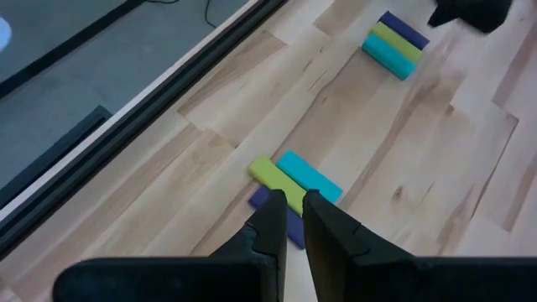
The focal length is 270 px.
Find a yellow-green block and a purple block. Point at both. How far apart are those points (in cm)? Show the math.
Yellow-green block: at (407, 49), depth ~ 37.3 cm
Purple block: at (388, 19), depth ~ 38.9 cm
Offset in the image plane ~ 5.3 cm
Depth offset = 38.9 - 37.3 = 1.6 cm
Straight-line distance = sqrt(offset in the image plane**2 + depth offset**2) = sqrt(5.3**2 + 1.6**2) = 5.5 cm
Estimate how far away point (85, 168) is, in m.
0.282
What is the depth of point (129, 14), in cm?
142.5
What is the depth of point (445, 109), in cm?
36.1
